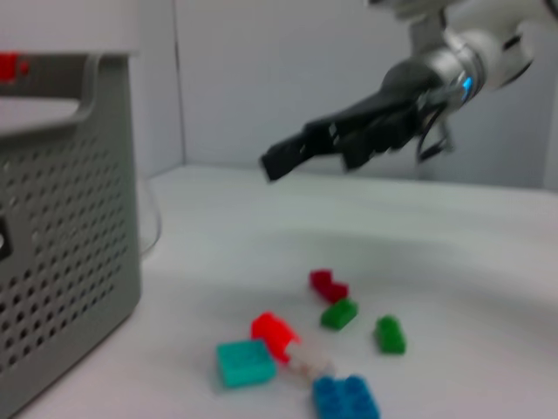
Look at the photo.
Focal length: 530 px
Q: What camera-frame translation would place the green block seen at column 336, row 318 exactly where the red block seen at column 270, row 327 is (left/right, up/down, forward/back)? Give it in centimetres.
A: 5 cm left, 0 cm down and 3 cm back
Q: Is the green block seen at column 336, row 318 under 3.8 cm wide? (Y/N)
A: Y
